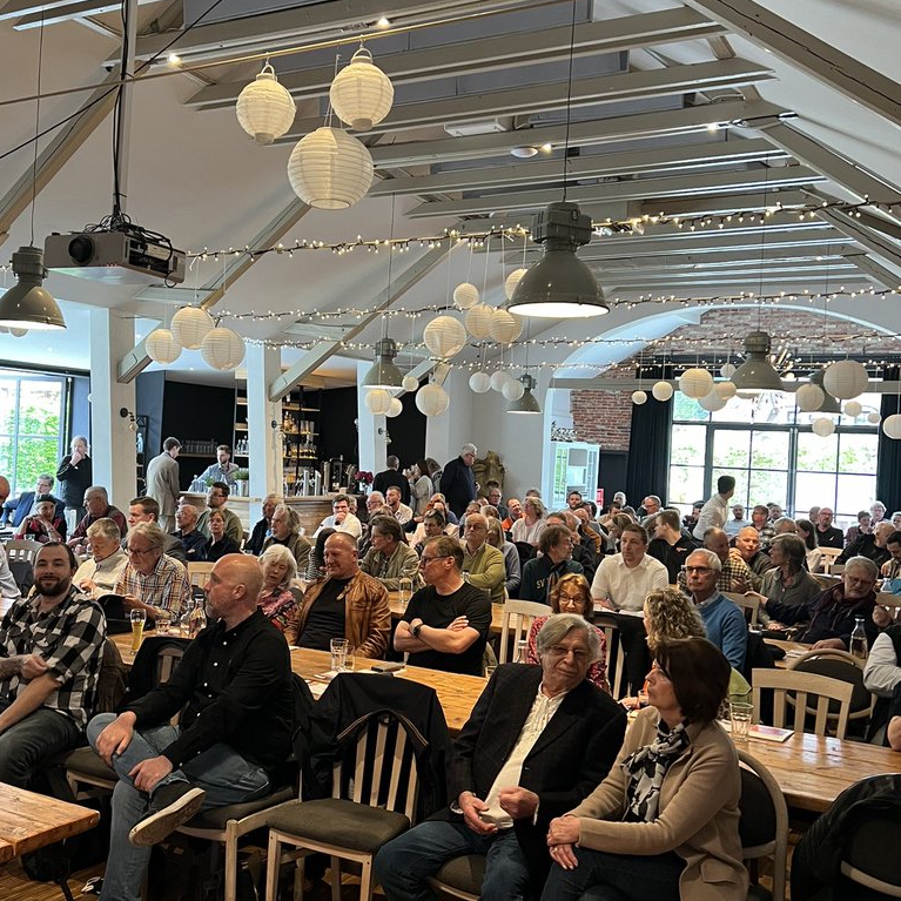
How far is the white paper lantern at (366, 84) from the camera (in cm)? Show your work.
Edges: (336, 117), (382, 70)
Physical span ~ 26.6 cm
Apparent span = sqrt((382 - 336)**2 + (117 - 70)**2) = 66 px
Focal length ~ 1050 px
Distance from the camera = focal length * physical span / apparent span = 1050 * 26.6 / 66 = 423.2 cm
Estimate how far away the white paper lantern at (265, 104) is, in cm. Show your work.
Edges: (243, 132), (287, 89)
Physical span ~ 26.9 cm
Apparent span = sqrt((287 - 243)**2 + (132 - 89)**2) = 62 px
Distance from the camera = focal length * physical span / apparent span = 1050 * 26.9 / 62 = 455.6 cm
